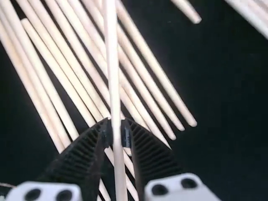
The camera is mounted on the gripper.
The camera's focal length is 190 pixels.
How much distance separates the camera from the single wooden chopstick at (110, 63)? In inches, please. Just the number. 4.6
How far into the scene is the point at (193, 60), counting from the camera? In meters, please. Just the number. 0.144
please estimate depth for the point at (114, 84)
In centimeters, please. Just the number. 12.1
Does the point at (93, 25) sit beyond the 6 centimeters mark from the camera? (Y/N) Y
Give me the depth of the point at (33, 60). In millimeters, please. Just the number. 126
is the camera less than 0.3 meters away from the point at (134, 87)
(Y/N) Y
